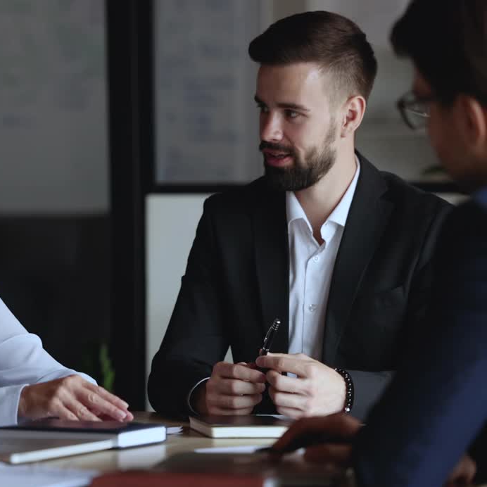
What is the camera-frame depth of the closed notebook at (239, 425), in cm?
308.0
